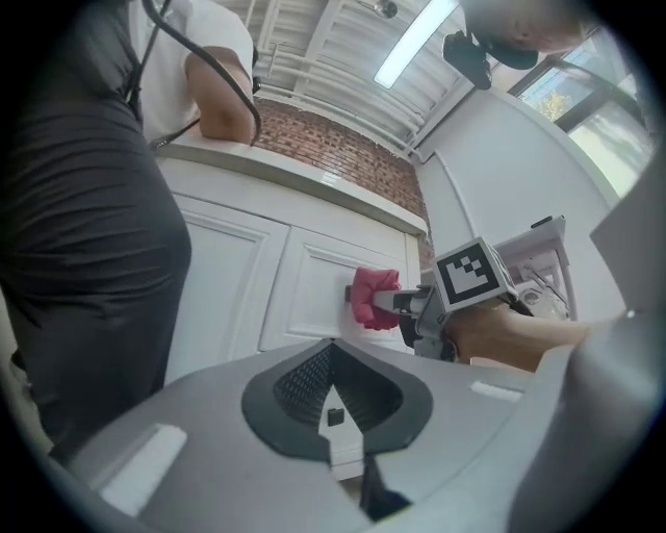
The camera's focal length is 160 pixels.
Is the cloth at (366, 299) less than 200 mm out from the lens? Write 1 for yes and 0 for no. 0
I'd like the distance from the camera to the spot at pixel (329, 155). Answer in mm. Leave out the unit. 1131
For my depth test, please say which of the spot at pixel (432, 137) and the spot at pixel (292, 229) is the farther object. spot at pixel (432, 137)
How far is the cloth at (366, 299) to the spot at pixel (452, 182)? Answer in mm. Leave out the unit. 1695
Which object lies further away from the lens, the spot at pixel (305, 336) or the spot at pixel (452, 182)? spot at pixel (452, 182)
